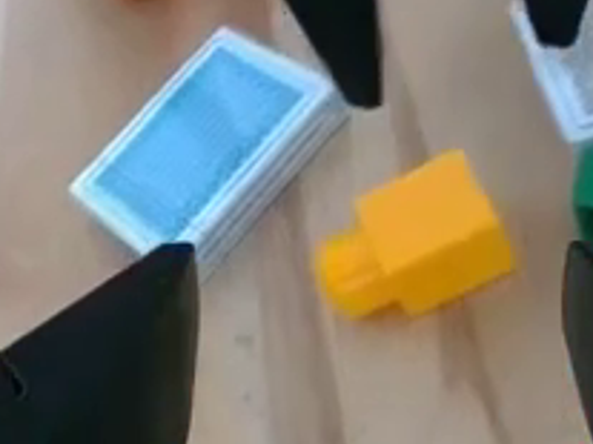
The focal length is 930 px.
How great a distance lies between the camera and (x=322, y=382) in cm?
30.2

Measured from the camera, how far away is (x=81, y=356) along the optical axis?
0.076 metres

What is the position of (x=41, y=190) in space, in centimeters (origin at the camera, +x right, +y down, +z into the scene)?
(-10.8, -1.4, 39.2)

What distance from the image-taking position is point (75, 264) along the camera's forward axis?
36.4 cm

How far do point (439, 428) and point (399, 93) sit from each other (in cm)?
12.8

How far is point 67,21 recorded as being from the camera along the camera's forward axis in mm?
442

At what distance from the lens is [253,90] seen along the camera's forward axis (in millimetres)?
348

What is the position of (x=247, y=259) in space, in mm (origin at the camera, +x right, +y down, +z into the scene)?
(-18, 13, 336)

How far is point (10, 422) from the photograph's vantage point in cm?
6.5

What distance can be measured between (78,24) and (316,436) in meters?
0.243

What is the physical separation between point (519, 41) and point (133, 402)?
0.948 ft

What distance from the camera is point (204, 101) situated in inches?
13.99

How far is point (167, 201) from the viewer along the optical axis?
0.337 metres

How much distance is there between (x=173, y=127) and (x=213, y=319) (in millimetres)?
77

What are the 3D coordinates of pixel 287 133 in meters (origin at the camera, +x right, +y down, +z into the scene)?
(-0.003, -0.032, 0.332)

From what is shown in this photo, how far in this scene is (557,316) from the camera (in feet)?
0.933

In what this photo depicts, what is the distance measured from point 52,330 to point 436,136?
0.865 feet
